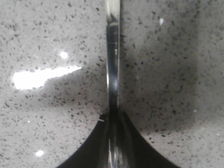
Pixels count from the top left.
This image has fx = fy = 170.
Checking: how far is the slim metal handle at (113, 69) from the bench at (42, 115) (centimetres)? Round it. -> about 6 cm
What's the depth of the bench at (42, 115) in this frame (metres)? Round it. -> about 0.12 m
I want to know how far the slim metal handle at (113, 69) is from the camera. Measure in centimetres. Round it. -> about 11 cm
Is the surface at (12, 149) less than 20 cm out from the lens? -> yes
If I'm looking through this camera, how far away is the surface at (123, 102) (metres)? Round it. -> about 0.12 m
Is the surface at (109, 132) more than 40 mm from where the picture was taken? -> yes
